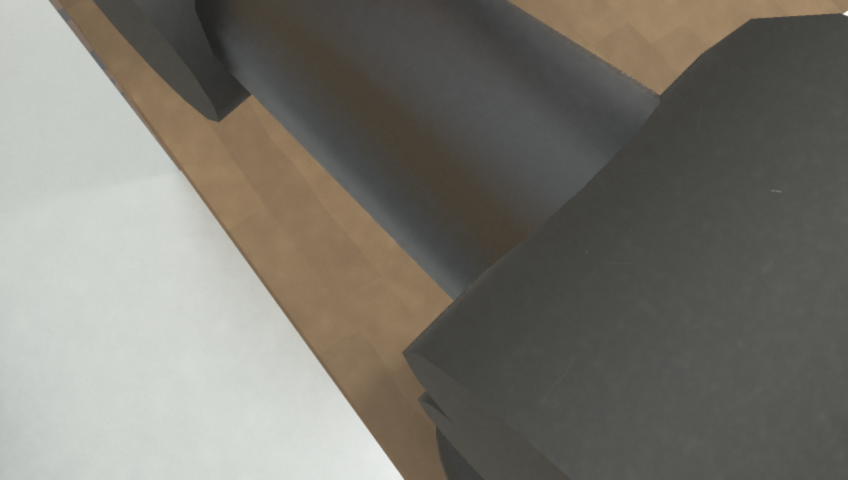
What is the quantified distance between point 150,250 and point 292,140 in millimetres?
730

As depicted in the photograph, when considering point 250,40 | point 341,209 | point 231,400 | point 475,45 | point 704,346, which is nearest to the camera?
point 704,346

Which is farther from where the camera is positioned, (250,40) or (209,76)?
(209,76)

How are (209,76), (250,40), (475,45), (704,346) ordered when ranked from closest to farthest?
(704,346), (475,45), (250,40), (209,76)

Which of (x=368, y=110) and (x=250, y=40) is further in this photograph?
(x=250, y=40)

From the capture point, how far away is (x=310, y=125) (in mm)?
239

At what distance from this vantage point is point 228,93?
314 mm

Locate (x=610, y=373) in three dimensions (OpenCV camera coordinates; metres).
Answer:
(0.032, 0.023, 0.136)

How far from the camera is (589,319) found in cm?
14.3

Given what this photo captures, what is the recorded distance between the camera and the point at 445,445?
1.217ft

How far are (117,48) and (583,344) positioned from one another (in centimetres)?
41.5

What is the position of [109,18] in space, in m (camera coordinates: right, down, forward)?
(-0.143, -0.101, 0.358)

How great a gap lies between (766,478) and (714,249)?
4.0cm

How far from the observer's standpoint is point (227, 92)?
31.3cm

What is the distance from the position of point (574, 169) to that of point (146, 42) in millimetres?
221

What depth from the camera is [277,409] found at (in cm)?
104.6

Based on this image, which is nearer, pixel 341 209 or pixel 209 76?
pixel 209 76

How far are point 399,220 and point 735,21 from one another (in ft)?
1.156

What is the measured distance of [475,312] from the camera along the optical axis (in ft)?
0.526

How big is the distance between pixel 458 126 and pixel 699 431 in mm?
96

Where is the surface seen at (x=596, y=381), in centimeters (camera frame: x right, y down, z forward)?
(3.0, 2.4, 13.6)

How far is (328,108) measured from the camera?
9.01 inches

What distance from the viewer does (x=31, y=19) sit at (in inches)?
48.09
